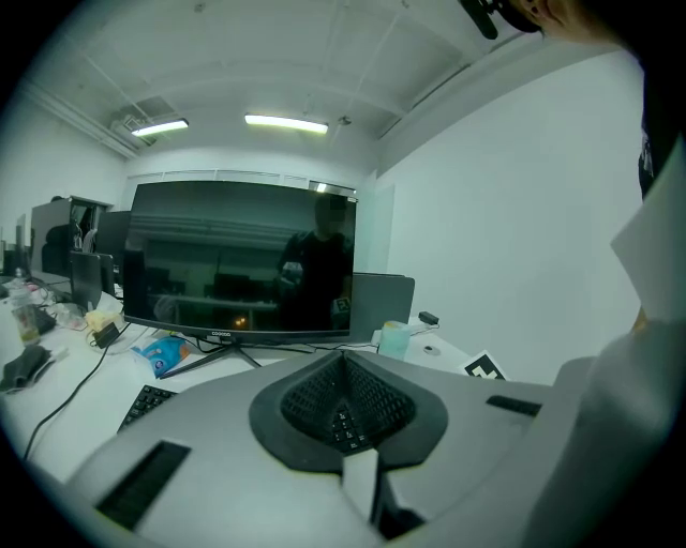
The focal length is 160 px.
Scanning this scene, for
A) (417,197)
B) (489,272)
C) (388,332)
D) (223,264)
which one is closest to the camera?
(223,264)

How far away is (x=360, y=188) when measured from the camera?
288.8cm

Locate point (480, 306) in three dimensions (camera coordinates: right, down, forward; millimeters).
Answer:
(1128, 278, 1081)

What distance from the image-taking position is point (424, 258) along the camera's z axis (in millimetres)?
1744

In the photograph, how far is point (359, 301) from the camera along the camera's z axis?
557mm

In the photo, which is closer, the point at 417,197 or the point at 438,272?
the point at 438,272

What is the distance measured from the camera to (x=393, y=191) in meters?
2.385

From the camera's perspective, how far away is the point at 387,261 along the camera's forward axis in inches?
97.51

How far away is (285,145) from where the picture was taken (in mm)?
2646

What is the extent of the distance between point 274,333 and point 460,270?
1.562 m

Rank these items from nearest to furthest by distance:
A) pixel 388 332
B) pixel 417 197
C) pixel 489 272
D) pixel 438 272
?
1. pixel 388 332
2. pixel 489 272
3. pixel 438 272
4. pixel 417 197

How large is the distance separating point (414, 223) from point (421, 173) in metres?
0.671

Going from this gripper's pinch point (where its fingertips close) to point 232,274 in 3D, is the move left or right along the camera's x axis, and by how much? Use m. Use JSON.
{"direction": "left", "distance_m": 0.282}

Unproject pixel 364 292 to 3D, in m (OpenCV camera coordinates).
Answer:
(0.075, 0.069, 0.555)

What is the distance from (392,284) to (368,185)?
257.0 centimetres

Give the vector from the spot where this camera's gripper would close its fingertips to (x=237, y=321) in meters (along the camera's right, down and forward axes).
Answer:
(-0.277, 0.071, 0.251)

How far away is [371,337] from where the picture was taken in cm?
60.2

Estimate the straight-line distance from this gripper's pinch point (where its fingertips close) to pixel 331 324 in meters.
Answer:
0.340

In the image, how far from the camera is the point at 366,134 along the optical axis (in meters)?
3.099

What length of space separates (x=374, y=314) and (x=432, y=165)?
2.024m

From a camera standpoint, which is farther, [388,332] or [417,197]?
[417,197]

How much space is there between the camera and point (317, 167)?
2938mm

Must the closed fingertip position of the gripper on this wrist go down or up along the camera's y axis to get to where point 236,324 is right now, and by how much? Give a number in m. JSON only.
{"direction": "down", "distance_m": 0.080}

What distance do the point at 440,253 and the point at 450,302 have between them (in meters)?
0.518

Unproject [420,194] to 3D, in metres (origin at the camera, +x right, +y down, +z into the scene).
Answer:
(0.981, -1.002, 1.821)

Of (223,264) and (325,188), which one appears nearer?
(223,264)

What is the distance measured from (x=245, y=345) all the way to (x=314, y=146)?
146.92 inches
